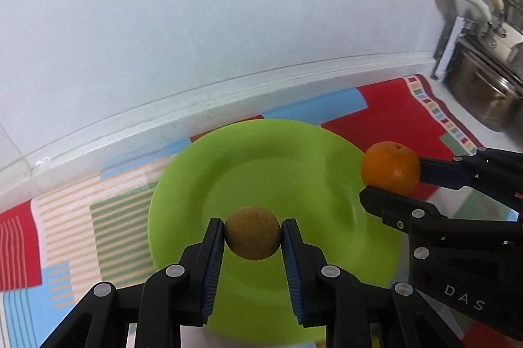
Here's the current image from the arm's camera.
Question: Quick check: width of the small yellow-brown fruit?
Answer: Approximately 0.025 m.

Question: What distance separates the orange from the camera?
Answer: Approximately 0.134 m.

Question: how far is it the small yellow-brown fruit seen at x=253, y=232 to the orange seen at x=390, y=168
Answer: Approximately 0.094 m.

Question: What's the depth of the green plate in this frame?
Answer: Approximately 0.237 m.

